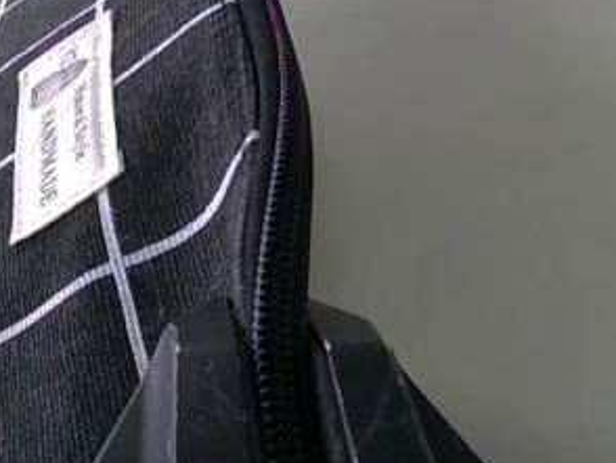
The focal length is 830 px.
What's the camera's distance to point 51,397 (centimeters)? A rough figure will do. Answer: Somewhere near 11 cm.
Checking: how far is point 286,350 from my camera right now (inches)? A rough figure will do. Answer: Point 286,350 sits about 3 in away.
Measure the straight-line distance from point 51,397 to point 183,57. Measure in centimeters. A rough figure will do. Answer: Approximately 7 cm.
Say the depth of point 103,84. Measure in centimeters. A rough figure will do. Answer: 16 cm or so.
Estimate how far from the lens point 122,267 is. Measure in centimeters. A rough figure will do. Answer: About 12 cm from the camera.
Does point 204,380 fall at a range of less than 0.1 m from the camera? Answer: yes
